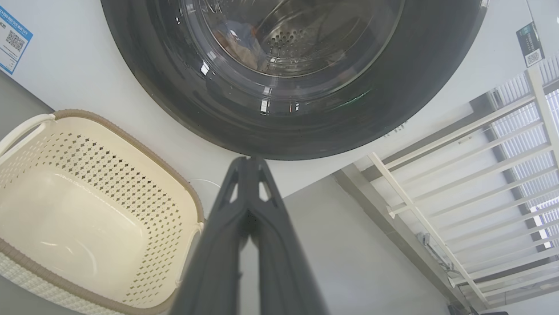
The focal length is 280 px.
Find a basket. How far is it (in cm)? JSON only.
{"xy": [85, 223], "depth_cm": 48.1}
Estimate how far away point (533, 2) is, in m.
0.342
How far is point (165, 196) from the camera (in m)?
0.525
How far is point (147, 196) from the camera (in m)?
0.530
